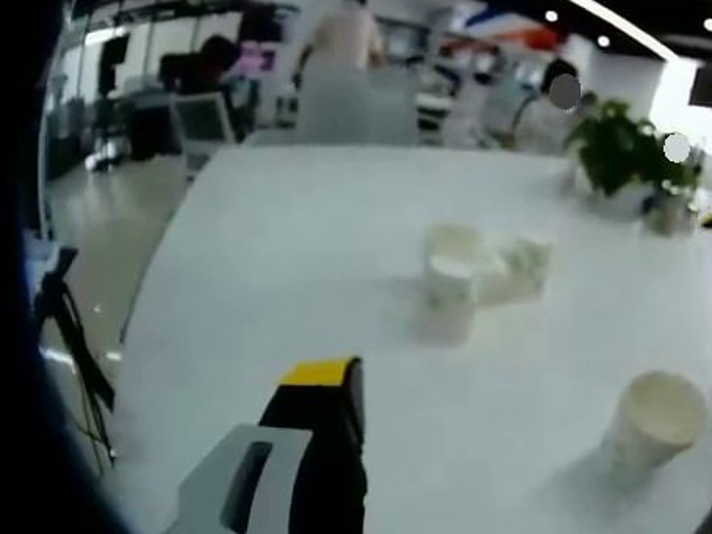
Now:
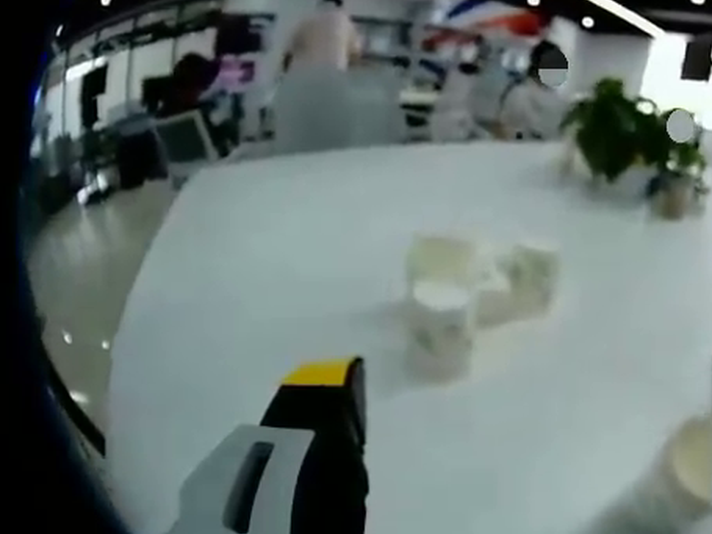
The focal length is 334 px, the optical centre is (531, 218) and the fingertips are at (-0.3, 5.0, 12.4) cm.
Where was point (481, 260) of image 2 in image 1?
[485, 247]
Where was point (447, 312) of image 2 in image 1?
[458, 280]
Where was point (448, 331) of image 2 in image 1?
[456, 297]
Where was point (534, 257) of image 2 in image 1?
[532, 249]
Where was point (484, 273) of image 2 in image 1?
[487, 257]
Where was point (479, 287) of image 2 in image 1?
[483, 268]
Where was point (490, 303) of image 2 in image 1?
[491, 284]
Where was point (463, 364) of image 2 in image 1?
[465, 333]
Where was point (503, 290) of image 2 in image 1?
[503, 273]
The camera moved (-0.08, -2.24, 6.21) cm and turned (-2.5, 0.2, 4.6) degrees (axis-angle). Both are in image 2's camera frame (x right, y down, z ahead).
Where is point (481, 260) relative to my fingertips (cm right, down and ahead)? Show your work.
In image 1: (485, 247)
Lens distortion: small
Corrected for the turn = (485, 247) rotated by (2.5, -0.2, -4.6) degrees = (486, 236)
Disparity in y = 236 - 260 = -24 px
Pixels from centre = 236 - 218 = 18 px
Depth = (focal length * move down - pixels from centre * move ahead) / disparity = (334 * (-2.24) - 18 * 6.21) / (-24) = (-748.16 - 111.78) / (-24) = -859.94 / (-24) = 35.8 cm
Right of the camera: about -5.5 cm
Down from the camera: about 4.6 cm
Offset = (right, down, depth) - fingertips = (-5.5, 4.6, 35.8) - (-0.3, 5.0, 12.4) = (-5.2, -0.4, 23.4) cm
Between the fingers? no
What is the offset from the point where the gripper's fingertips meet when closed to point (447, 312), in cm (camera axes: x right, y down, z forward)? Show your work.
In image 1: (458, 280)
Lens distortion: small
Corrected for the turn = (458, 280) rotated by (2.5, -0.2, -4.6) degrees = (462, 271)
Disparity in y = 271 - 312 = -41 px
Pixels from centre = 271 - 218 = 53 px
Depth = (focal length * move down - pixels from centre * move ahead) / disparity = (334 * (-2.24) - 53 * 6.21) / (-41) = (-748.16 - 329.13) / (-41) = -1077.29 / (-41) = 26.3 cm
Right of the camera: about -7.0 cm
Down from the camera: about 7.8 cm
Offset = (right, down, depth) - fingertips = (-7.0, 7.8, 26.3) - (-0.3, 5.0, 12.4) = (-6.7, 2.8, 13.9) cm
Between the fingers? no
